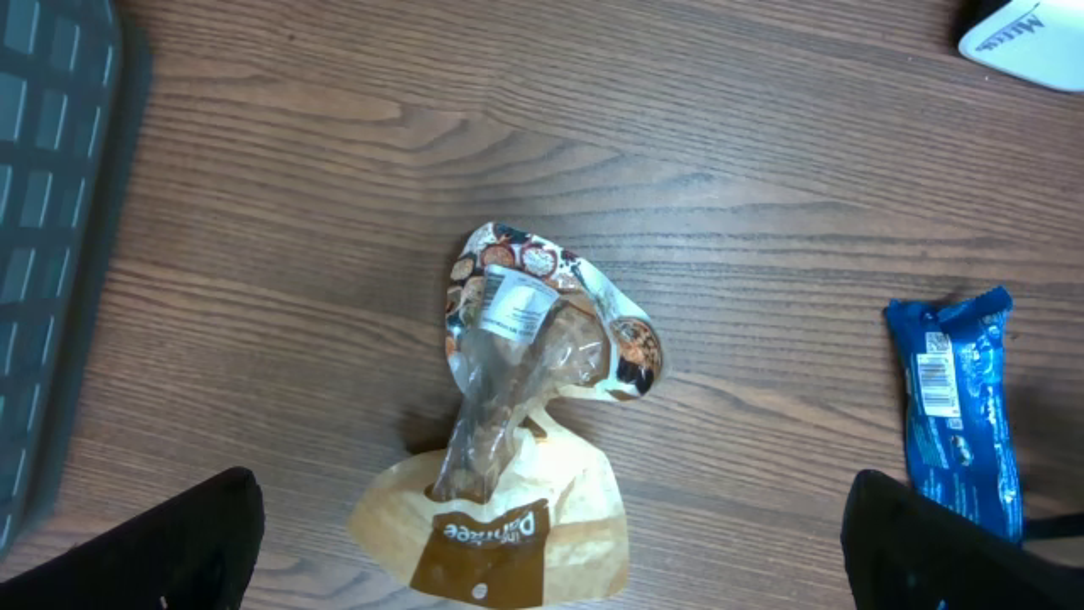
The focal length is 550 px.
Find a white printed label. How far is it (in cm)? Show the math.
Location: (517, 302)
Endpoints: (504, 335), (524, 274)
Span in pixels = √((524 − 504)² + (335 − 274)²) = 64 px
Actual span ≈ 3.5 cm
Distance = focal length × actual span ÷ span in pixels = 550 × 3.5 ÷ 64 = 30.1 cm
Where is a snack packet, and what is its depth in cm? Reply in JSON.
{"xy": [486, 519], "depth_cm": 28.9}
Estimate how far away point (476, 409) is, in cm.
28.3
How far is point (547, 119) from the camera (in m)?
0.32
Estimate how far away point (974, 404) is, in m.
0.31
